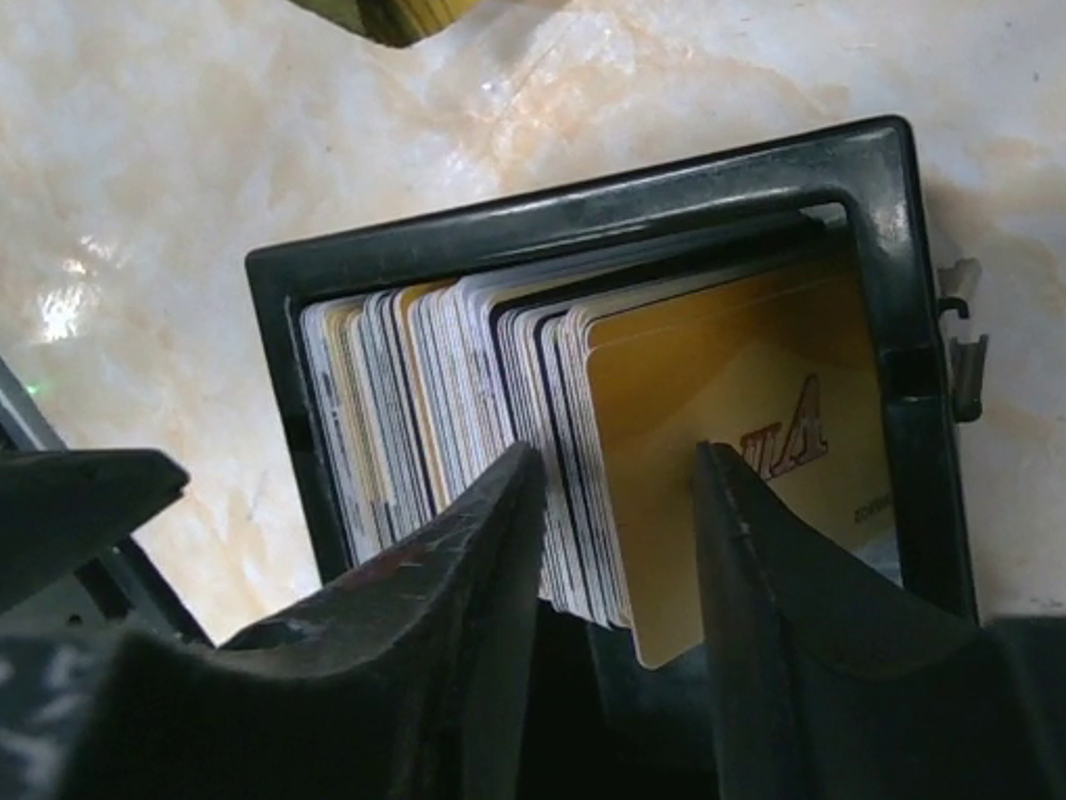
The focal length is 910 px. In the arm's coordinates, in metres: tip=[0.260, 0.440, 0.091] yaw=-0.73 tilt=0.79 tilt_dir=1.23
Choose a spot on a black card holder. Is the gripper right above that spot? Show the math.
Black card holder: pixel (845, 166)
Going straight down, the gripper lands at: (622, 458)
Error right in the picture ≈ 0.034 m
Error up in the picture ≈ 0.047 m
Picture right, in the arm's axes = (cos(yaw), sin(yaw)) = (cos(-0.73), sin(-0.73)) = (0.745, -0.667)
Picture up, in the arm's axes = (-sin(yaw), cos(yaw)) = (0.667, 0.745)
Move = error right × picture right + error up × picture up = 0.034 × (0.745, -0.667) + 0.047 × (0.667, 0.745) = (0.057, 0.012) m
New position = tip + move = (0.260, 0.440) + (0.057, 0.012) = (0.317, 0.452) m
Distance to move = √(0.057² + 0.012²) = 0.058 m
Lined up (within 0.02 m)? 0.058 ≥ 0.02, so no
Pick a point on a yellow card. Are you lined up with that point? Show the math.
Yellow card: pixel (734, 364)
Going straight down, the gripper lands at: (622, 458)
Error right in the picture ≈ 0.016 m
Error up in the picture ≈ 0.016 m
Picture right, in the arm's axes = (cos(yaw), sin(yaw)) = (cos(-0.73), sin(-0.73)) = (0.745, -0.667)
Picture up, in the arm's axes = (-sin(yaw), cos(yaw)) = (0.667, 0.745)
Move = error right × picture right + error up × picture up = 0.016 × (0.745, -0.667) + 0.016 × (0.667, 0.745) = (0.023, 0.001) m
New position = tip + move = (0.260, 0.440) + (0.023, 0.001) = (0.283, 0.441) m
Distance to move = √(0.023² + 0.001²) = 0.023 m
Lined up (within 0.02 m)? 0.023 ≥ 0.02, so no
